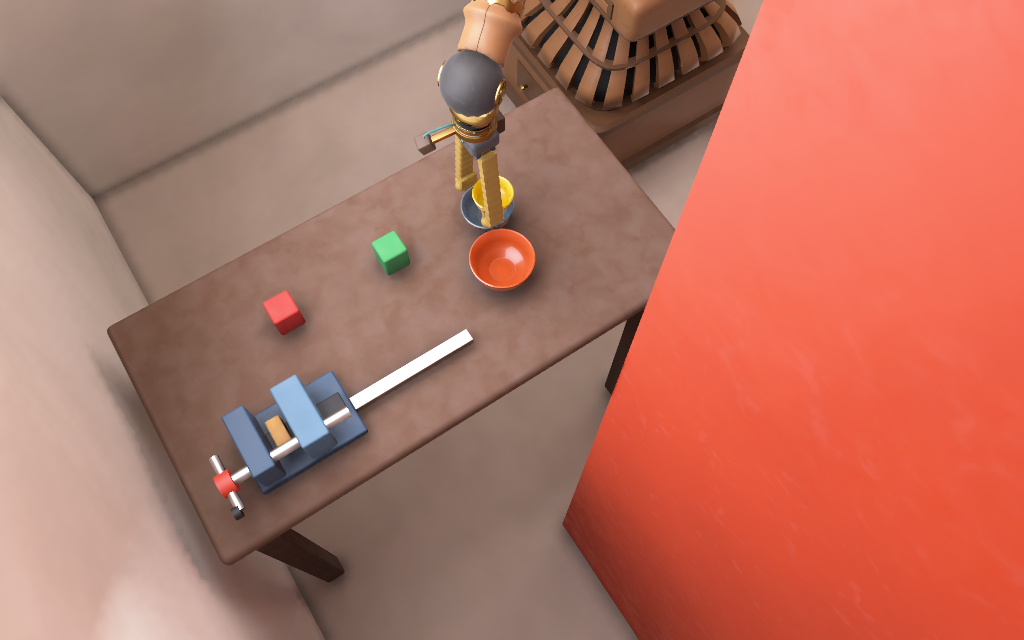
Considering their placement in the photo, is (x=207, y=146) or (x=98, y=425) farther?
(x=207, y=146)

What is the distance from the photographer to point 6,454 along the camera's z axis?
0.922 m

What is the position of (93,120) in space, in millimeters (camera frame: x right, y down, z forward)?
(-1154, -550, 2285)

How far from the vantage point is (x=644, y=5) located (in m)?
1.927

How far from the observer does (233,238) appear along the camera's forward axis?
2.475 m

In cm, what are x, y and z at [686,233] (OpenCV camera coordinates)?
(14.3, -7.1, 67.7)

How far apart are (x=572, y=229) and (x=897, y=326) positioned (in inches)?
43.51

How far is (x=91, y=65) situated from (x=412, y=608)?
161.6 cm

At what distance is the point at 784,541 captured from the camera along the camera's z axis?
2.774 ft

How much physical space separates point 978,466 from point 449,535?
5.797 ft

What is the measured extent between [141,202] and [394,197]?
128.6 centimetres

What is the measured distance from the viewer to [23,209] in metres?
1.630

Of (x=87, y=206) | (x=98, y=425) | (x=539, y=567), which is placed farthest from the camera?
(x=87, y=206)

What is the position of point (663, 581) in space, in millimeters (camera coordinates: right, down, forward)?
(265, 457, 1448)

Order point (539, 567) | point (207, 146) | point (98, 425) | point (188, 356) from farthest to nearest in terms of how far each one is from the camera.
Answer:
point (207, 146), point (539, 567), point (188, 356), point (98, 425)

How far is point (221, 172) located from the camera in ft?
8.408

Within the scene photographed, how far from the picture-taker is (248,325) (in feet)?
4.940

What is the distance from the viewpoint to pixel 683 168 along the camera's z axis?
2.574m

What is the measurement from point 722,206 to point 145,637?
85.3cm

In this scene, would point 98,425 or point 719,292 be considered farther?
point 98,425

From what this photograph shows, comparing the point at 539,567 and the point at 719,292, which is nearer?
the point at 719,292

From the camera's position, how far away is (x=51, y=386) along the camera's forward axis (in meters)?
1.193

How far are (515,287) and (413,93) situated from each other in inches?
55.04
